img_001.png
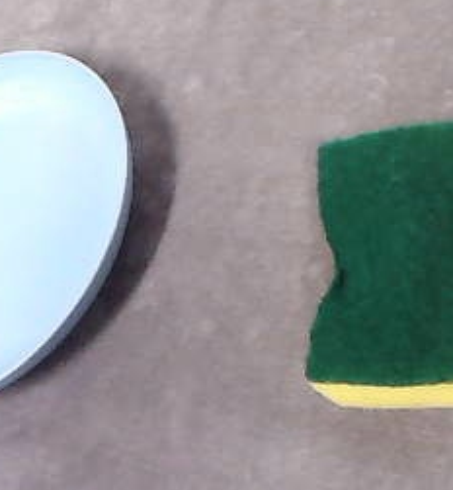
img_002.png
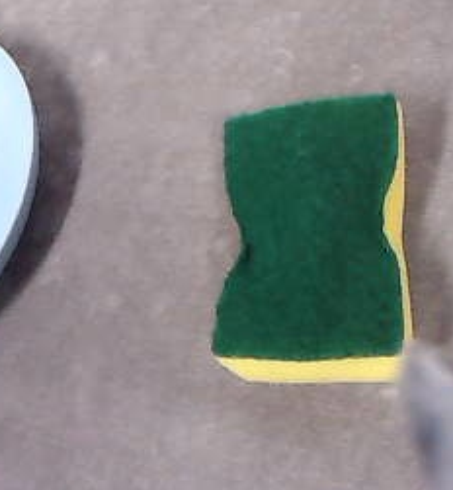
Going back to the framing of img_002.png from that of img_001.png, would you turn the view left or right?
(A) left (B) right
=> B
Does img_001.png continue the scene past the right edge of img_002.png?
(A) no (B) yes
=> A
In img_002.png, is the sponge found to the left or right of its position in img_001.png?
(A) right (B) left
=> B
